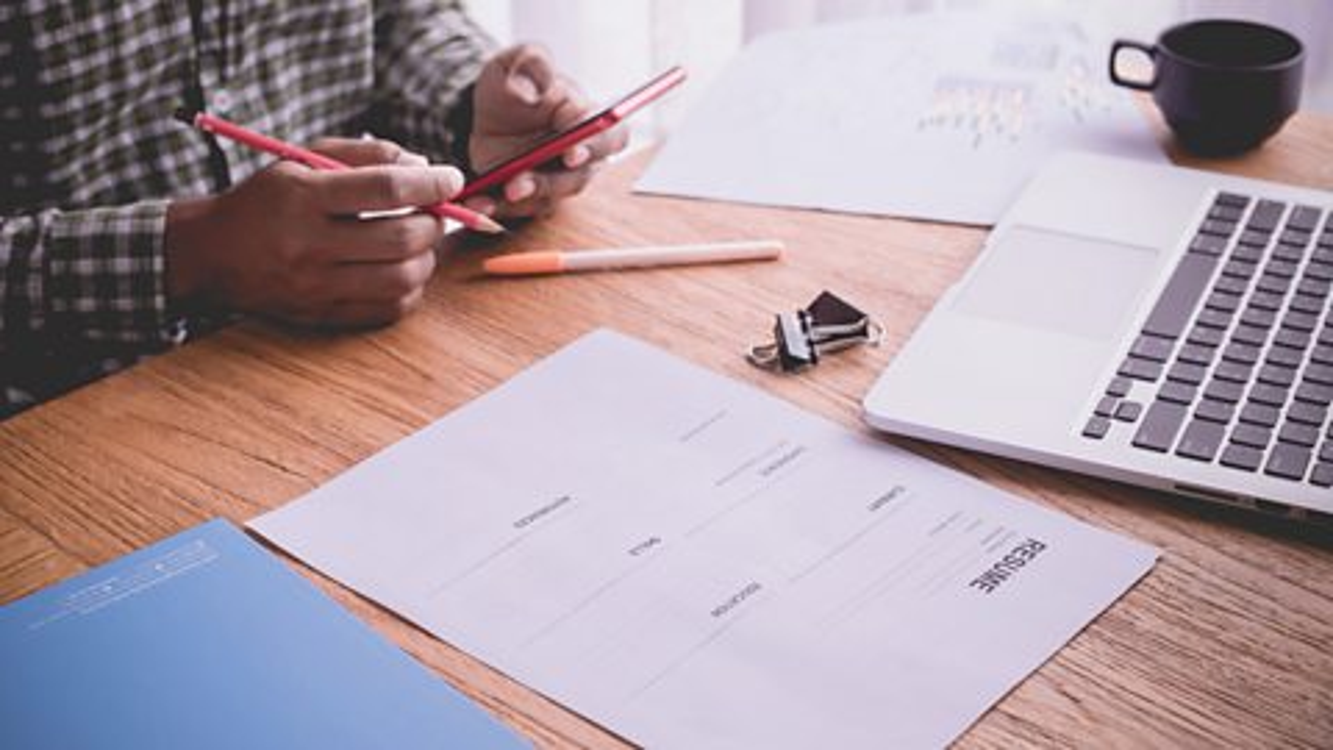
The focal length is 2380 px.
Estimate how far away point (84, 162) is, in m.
1.287
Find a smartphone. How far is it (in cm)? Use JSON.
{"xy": [573, 134], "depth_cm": 116.2}
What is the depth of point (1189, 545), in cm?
94.8
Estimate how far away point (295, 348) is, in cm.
109.4
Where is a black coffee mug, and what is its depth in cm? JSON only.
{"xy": [1220, 81], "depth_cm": 118.8}
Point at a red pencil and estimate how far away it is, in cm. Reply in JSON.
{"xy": [320, 162], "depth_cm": 113.8}
